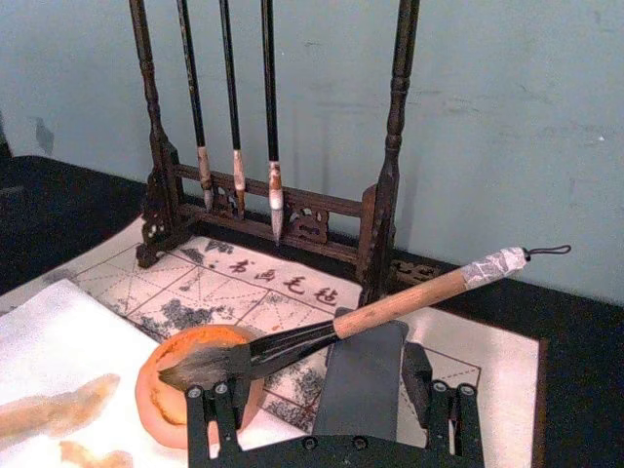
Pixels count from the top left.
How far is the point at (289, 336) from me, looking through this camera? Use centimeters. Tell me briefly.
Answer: From the viewpoint of this photo, the point at (289, 336) is 24.3cm away.
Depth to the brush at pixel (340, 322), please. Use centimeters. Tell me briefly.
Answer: Looking through the camera, the brush at pixel (340, 322) is about 23.5cm away.
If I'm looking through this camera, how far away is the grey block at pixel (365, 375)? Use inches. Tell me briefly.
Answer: From where the picture was taken, the grey block at pixel (365, 375) is about 8.9in away.
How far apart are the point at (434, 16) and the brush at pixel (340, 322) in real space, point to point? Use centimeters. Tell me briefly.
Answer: The Euclidean distance from the point at (434, 16) to the brush at pixel (340, 322) measures 28.8cm.
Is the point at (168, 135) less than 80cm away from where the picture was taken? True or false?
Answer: True
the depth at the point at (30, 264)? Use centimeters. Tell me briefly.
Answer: The range from the camera to the point at (30, 264) is 44.6cm.
